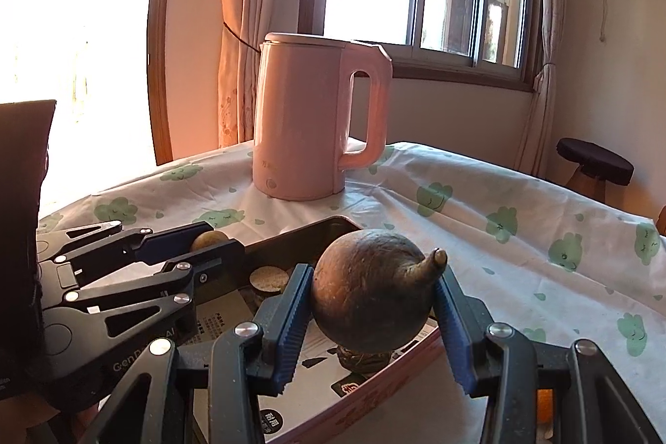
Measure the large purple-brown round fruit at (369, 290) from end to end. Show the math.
Actual size ≈ 4.3 cm
Opposite edges: (314, 271), (429, 311)
Size in the image = √((429 - 314)² + (311 - 271)²) = 122 px
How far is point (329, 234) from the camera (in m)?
0.289
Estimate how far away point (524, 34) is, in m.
1.787
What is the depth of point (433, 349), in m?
0.184
